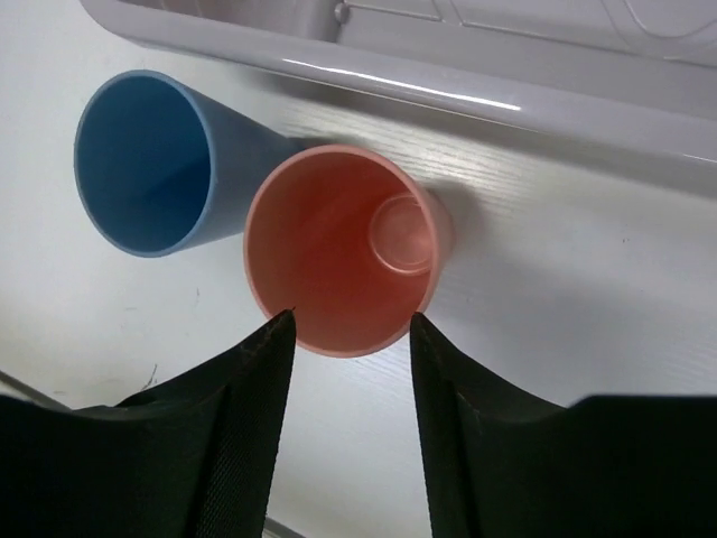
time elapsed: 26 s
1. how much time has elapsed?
26 seconds
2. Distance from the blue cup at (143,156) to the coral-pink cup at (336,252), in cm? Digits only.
12.0
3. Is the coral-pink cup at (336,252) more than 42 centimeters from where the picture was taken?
no
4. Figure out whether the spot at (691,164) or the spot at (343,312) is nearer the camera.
spot at (691,164)
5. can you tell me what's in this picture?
two black gripper fingers are at a coral-pink cup that sits beside a blue cup on a white surface, with a pale lavender divided tray along the top.
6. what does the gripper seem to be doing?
reaching to grab a cup
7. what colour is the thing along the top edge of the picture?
pale lavender or grey
